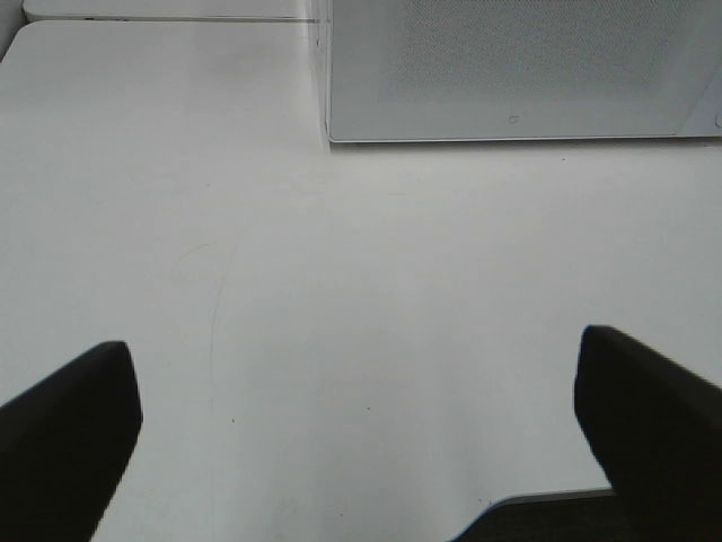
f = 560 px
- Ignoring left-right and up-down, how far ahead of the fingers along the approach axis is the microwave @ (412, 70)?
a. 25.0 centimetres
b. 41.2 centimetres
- b.
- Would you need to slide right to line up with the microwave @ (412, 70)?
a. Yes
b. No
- a.
